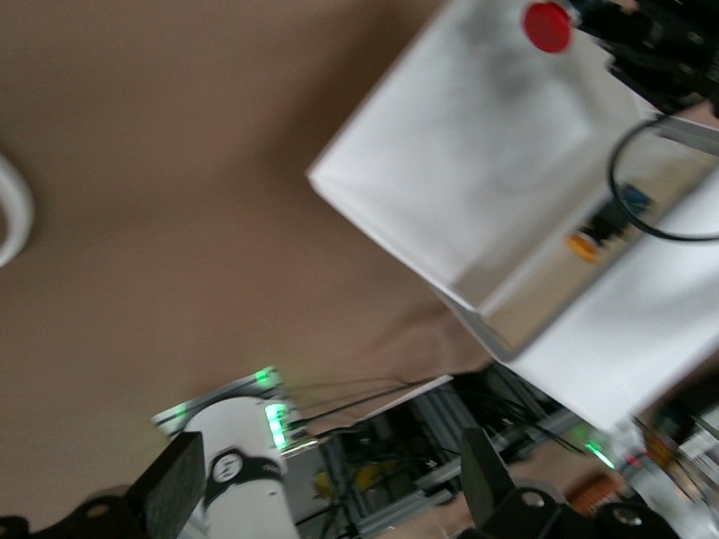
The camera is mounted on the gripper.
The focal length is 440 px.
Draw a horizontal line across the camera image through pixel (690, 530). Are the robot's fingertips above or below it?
The robot's fingertips appear above pixel (690, 530) in the camera image.

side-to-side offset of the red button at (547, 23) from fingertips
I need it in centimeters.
Relative to the jaws, the side-to-side position of the red button at (547, 23) is 15.5 centimeters right.

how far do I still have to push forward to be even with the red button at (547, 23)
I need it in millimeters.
The fingertips would draw level with the red button at (547, 23) after a forward move of 197 millimeters.

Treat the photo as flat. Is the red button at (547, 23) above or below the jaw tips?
The red button at (547, 23) appears above the jaw tips in the photo.

